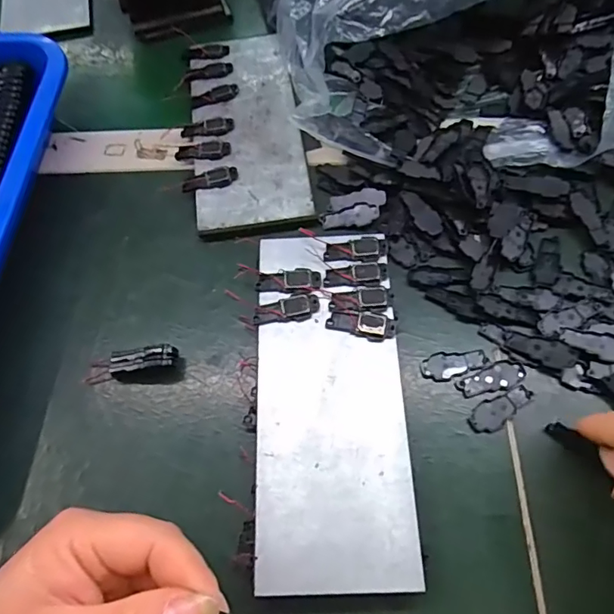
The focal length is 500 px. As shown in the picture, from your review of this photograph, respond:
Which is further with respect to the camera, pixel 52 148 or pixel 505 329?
pixel 52 148

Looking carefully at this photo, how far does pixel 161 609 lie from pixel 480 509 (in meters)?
0.16

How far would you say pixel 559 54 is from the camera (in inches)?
15.62

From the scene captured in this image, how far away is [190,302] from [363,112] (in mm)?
192

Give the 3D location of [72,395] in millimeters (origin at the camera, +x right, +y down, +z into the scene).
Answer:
(-137, 52, 294)

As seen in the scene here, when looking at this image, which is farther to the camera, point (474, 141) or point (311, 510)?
point (474, 141)

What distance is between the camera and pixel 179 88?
0.39m

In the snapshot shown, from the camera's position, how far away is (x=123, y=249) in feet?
1.11

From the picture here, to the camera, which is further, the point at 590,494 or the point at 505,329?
the point at 505,329

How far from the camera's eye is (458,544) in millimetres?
253

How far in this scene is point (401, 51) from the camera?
1.322 ft

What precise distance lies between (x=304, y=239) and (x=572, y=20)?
291 millimetres

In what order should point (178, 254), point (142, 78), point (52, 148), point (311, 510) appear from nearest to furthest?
1. point (311, 510)
2. point (178, 254)
3. point (52, 148)
4. point (142, 78)

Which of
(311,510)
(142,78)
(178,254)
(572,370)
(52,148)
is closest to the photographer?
(311,510)

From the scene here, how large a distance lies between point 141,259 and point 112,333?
5.4 cm

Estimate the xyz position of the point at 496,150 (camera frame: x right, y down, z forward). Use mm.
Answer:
(134, -111, 355)

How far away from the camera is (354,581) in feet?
0.77

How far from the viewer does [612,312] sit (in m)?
0.30

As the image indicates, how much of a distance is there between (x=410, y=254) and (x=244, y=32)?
26.9 centimetres

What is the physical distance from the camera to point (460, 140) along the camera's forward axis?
35.4cm

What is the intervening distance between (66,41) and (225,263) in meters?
0.28

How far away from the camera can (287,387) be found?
0.28m

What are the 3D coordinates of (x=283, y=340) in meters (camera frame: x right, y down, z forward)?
(-0.014, 0.019, 0.290)
